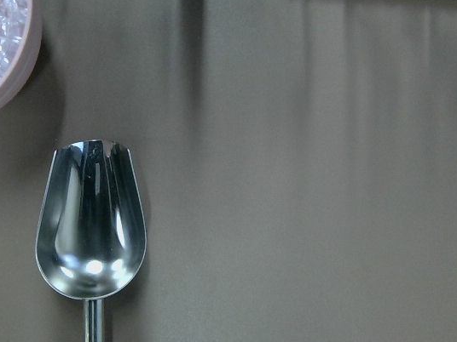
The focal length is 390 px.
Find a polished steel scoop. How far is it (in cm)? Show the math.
Location: (91, 230)
Edge pixels: (36, 253), (135, 273)
Size in pixels = √((135 − 36)² + (273 − 253)²) = 101 px
Actual size ≈ 9.0 cm
Depth = focal length × actual size / size in pixels = 390 × 9.0 / 101 = 34.8 cm
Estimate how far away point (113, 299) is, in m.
0.392
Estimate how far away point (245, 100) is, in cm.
39.7
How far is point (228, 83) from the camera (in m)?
0.396
